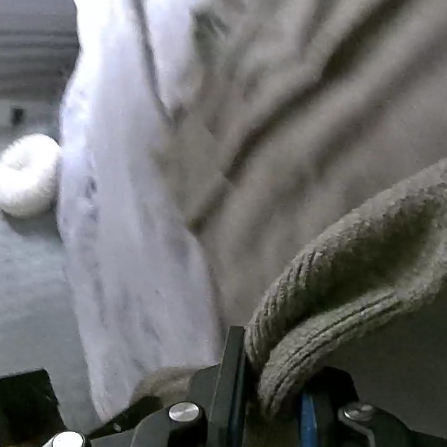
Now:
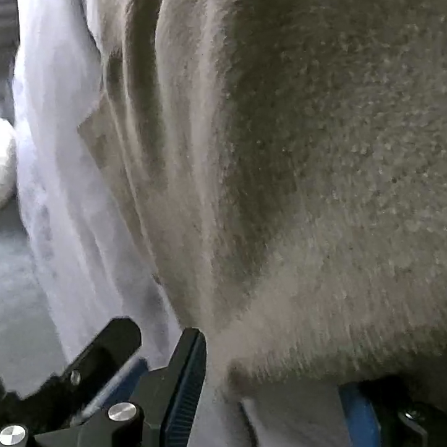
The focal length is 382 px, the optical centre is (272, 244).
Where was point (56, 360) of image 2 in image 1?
[73, 346]
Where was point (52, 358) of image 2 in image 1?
[69, 343]
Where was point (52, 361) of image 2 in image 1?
[69, 346]
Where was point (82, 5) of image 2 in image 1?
[155, 81]
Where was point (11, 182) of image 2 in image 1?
[53, 192]
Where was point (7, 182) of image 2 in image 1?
[50, 192]
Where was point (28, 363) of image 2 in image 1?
[47, 346]
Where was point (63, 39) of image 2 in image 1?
[140, 101]
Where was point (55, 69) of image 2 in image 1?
[133, 116]
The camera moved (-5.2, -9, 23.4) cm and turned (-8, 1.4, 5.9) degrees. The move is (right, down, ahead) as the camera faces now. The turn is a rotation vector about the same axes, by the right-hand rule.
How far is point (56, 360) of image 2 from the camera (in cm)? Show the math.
Match in image 1: (73, 346)
Lens distortion: too large to triangulate
Depth by eye ≈ 104.4 cm
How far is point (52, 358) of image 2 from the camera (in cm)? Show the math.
Match in image 1: (69, 343)
Lens distortion: too large to triangulate
Depth by eye ≈ 104.2 cm
